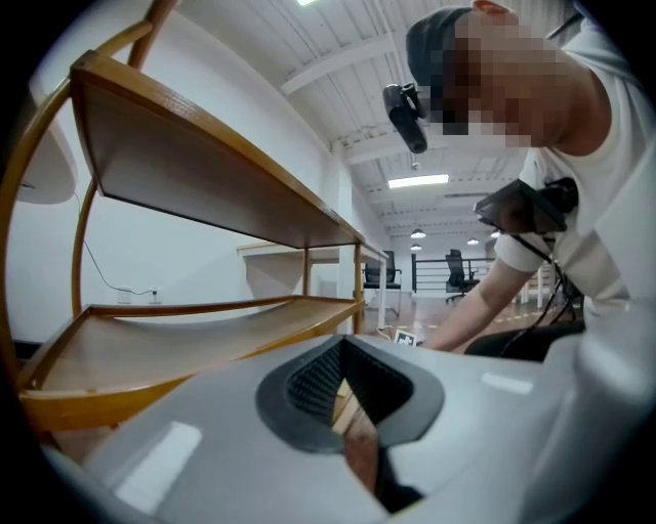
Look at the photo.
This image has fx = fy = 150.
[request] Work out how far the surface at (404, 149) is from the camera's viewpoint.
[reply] 2.18 metres
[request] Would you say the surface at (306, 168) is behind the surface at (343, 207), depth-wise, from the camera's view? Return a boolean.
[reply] false
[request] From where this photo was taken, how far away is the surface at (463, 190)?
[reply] 3.15 metres
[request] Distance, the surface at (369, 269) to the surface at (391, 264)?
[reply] 0.34 metres
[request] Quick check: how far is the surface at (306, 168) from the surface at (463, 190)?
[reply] 4.06 metres
